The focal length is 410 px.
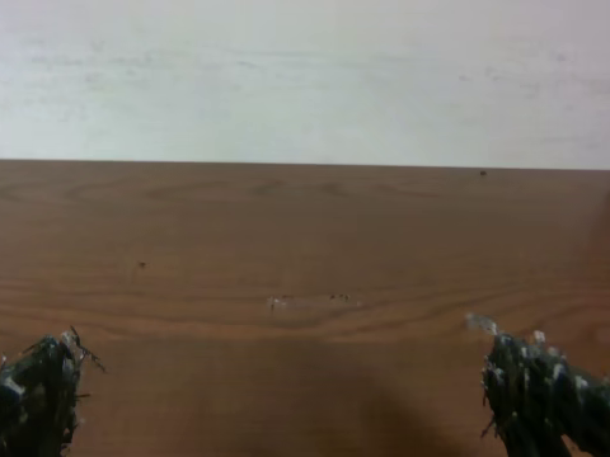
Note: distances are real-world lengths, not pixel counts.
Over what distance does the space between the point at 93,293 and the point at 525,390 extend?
1.157ft

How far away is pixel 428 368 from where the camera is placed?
31.0 centimetres

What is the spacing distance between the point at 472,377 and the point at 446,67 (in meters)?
0.42

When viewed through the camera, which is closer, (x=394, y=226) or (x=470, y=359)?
(x=470, y=359)

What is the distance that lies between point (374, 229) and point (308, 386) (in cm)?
22.9

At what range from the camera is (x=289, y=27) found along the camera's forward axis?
522mm

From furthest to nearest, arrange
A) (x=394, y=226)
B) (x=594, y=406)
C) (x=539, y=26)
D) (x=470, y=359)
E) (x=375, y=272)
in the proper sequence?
(x=539, y=26) → (x=394, y=226) → (x=375, y=272) → (x=470, y=359) → (x=594, y=406)

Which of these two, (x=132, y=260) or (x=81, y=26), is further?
(x=81, y=26)

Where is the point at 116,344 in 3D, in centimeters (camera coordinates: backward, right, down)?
(-30.4, -14.4, 8.9)

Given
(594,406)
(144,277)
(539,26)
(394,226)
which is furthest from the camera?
(539,26)

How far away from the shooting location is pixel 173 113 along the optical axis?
563mm

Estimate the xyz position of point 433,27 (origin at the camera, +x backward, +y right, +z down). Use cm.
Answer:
(-53.8, 16.4, -25.8)

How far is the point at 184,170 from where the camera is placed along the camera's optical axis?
0.57 meters

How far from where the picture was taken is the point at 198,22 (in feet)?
1.67

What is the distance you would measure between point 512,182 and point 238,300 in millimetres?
450

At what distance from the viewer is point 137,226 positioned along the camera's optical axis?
44.5 centimetres

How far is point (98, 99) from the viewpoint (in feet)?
1.78

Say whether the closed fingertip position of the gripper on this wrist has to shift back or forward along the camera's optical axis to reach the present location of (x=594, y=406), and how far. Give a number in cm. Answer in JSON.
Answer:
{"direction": "back", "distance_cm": 2.6}

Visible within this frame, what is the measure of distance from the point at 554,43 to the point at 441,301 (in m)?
0.41

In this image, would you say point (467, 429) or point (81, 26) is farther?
point (81, 26)

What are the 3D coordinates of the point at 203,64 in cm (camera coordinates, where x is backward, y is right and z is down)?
(-53.4, -13.4, -21.8)

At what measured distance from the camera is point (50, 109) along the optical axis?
0.55 meters

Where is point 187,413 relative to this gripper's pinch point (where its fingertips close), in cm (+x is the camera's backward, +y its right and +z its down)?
(-16.8, -6.9, 8.6)

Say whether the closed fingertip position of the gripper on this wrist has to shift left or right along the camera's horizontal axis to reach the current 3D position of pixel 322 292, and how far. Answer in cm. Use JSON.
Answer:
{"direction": "right", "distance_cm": 2.3}

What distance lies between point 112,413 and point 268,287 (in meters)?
0.16

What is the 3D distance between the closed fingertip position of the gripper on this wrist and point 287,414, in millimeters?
194

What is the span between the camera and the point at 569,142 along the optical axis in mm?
635
